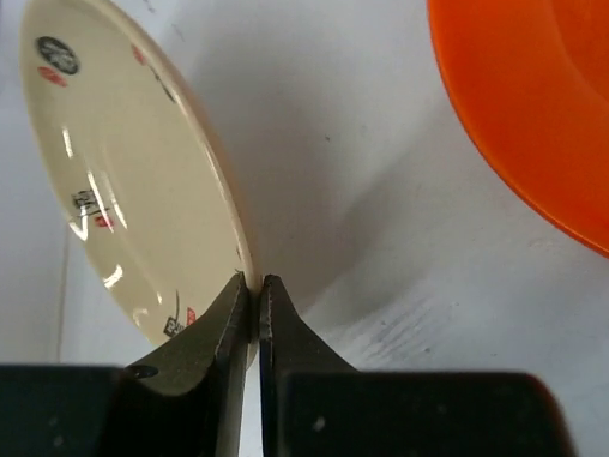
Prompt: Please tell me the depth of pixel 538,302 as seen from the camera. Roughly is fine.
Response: 0.13 meters

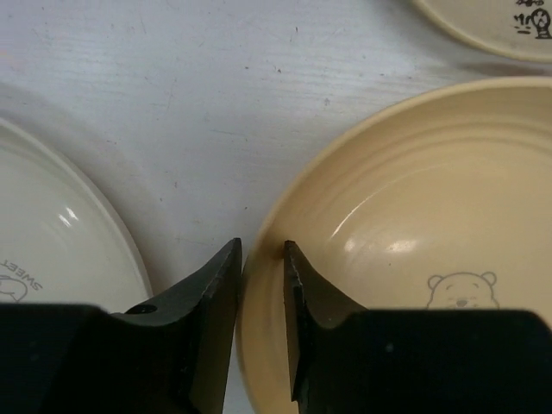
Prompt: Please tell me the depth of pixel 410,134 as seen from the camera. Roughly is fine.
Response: 0.13 meters

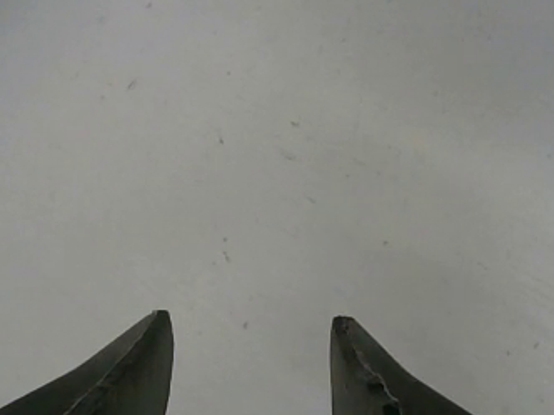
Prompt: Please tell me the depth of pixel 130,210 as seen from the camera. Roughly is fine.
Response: 0.33 meters

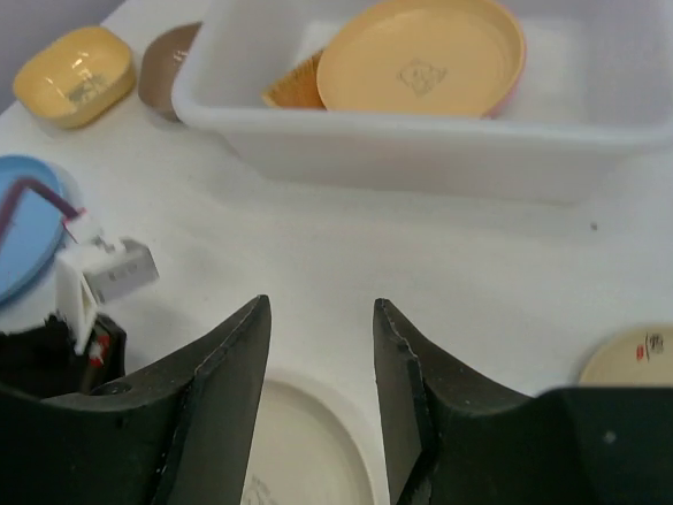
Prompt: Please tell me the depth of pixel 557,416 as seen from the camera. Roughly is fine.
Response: 0.03 meters

